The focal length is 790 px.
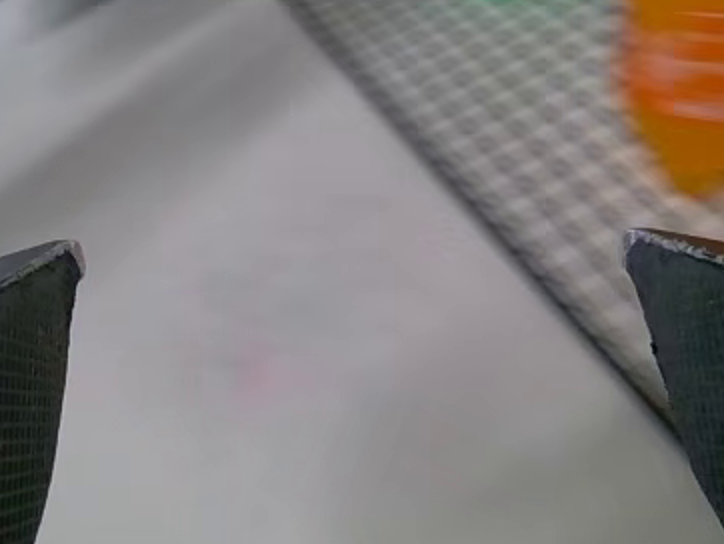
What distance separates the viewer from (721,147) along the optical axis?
0.720 feet

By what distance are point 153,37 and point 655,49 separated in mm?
274

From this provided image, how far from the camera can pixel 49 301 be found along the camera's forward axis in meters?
0.09

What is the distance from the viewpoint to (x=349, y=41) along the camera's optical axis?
1.137 feet

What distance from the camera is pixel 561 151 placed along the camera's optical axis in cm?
27.1

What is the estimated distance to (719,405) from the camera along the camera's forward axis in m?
0.09

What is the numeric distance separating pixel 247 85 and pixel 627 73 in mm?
177

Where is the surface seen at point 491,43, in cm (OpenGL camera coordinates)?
(5.1, 9.2, -32.0)

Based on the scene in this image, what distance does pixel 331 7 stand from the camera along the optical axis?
1.210 feet

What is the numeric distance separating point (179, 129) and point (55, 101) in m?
0.09

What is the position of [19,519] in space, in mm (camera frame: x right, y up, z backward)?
(-34, -24, -75)

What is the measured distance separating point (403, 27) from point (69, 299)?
0.904ft

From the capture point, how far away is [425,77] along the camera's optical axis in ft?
1.04

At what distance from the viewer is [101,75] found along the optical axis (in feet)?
1.28

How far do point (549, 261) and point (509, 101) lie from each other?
0.08 meters

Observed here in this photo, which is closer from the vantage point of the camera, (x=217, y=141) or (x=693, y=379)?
(x=693, y=379)

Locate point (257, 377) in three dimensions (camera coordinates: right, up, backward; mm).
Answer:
(-33, -31, -240)

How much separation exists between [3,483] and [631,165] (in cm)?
22.8

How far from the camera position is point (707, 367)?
0.09m
